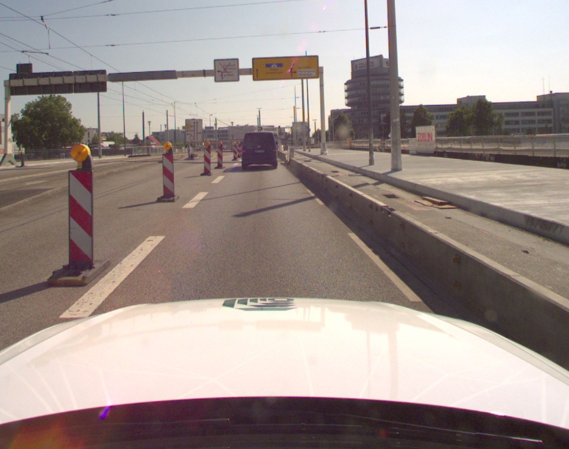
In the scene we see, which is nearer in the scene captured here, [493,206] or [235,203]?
[493,206]

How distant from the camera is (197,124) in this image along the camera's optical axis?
36776mm

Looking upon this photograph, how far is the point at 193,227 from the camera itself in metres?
7.57

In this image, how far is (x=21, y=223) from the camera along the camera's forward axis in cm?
790

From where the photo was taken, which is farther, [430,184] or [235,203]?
[430,184]

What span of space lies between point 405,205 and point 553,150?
10032mm

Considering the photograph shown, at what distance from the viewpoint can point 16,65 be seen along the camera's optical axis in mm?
36082

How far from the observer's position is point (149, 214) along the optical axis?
29.6ft

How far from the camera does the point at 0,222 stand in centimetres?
805

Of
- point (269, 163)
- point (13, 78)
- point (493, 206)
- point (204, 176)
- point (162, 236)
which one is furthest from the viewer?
point (13, 78)

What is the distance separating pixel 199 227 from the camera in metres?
7.60

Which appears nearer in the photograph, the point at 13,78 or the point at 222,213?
the point at 222,213

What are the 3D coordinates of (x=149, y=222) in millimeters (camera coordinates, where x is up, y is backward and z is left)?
(40, -8058, 2526)

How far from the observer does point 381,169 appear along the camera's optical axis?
708 inches

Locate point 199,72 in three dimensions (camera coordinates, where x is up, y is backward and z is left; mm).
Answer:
(13073, -36197, 7581)

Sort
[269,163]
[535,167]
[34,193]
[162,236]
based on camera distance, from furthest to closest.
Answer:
[269,163] → [535,167] → [34,193] → [162,236]

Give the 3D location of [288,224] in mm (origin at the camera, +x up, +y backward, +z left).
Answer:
(33, -7893, -34)

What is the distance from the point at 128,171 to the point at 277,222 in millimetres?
15856

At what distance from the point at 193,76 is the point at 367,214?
32.9 metres

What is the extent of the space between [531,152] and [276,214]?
1368 centimetres

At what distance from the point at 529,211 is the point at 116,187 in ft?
37.6

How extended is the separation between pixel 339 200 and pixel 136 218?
4251mm

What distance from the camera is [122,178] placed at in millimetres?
17259
